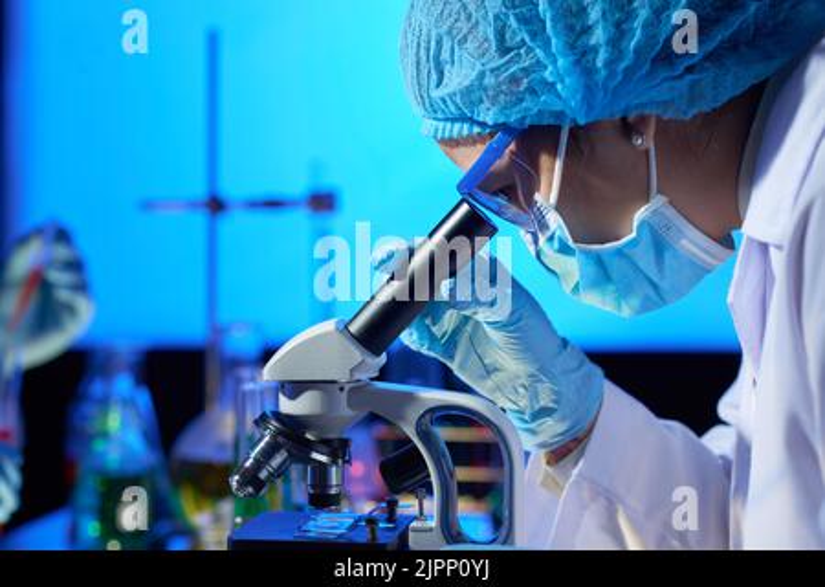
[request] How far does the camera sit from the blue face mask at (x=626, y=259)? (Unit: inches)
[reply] 38.9 in
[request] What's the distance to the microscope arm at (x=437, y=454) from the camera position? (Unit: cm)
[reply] 88.1 cm
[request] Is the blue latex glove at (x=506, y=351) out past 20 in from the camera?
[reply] yes
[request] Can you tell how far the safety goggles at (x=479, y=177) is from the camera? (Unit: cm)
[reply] 91.8 cm
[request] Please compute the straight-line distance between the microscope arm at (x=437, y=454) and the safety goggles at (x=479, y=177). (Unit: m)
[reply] 0.166 m
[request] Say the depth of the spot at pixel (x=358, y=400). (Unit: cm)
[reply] 86.4 cm
